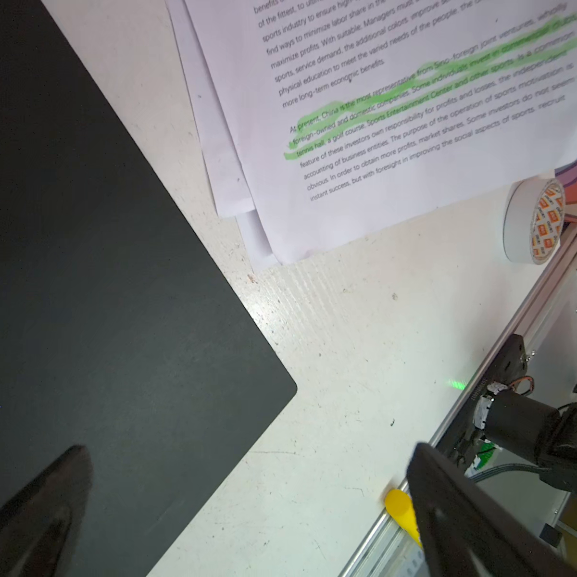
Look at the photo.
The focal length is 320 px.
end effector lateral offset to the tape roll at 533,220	0.314 m right
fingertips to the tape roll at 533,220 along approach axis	0.271 m
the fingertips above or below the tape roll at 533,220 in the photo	below
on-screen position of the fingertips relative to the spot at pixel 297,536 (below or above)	above
